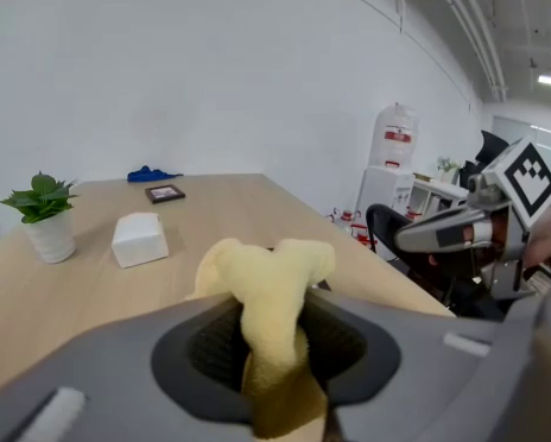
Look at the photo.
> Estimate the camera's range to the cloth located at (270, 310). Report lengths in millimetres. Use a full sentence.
From where the picture was taken, the cloth located at (270, 310) is about 83 millimeters away.
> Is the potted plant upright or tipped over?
It is upright.
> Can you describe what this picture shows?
A gripper holds a yellow cloth over a light wooden table with a potted plant, a white box-like object, a small dark frame and a blue item on it, while a water cooler and a chair stand to the right.
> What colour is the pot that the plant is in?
The plant's pot is white.
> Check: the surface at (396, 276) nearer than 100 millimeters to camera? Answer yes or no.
no
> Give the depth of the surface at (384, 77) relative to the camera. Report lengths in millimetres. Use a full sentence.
The surface at (384, 77) has a depth from the camera of 1012 millimeters.
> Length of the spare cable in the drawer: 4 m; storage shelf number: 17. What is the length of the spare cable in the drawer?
The spare cable in the drawer is 4 m long.
